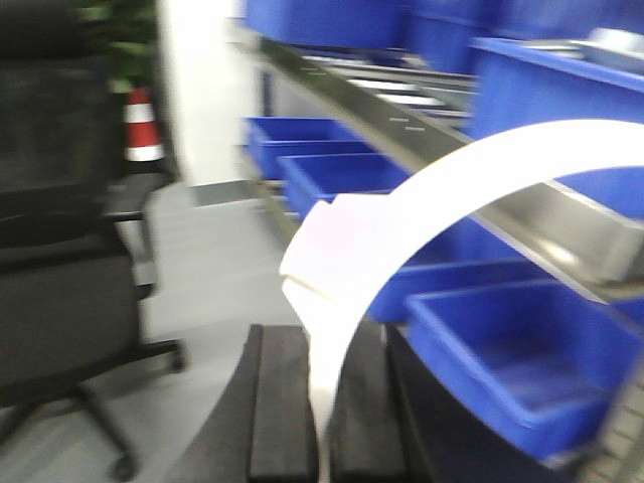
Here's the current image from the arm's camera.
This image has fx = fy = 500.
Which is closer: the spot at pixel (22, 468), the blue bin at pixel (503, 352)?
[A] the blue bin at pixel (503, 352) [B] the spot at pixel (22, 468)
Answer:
[A] the blue bin at pixel (503, 352)
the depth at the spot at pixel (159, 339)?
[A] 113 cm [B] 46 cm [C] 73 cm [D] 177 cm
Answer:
[D] 177 cm
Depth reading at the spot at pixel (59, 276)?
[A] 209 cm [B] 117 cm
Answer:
[B] 117 cm
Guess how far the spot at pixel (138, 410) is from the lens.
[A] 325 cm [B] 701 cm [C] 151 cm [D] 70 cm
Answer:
[C] 151 cm
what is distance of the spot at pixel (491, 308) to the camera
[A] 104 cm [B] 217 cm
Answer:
[A] 104 cm
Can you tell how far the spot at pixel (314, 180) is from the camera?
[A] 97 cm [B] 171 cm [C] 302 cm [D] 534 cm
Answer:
[B] 171 cm
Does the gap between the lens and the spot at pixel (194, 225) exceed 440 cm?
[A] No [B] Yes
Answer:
[A] No
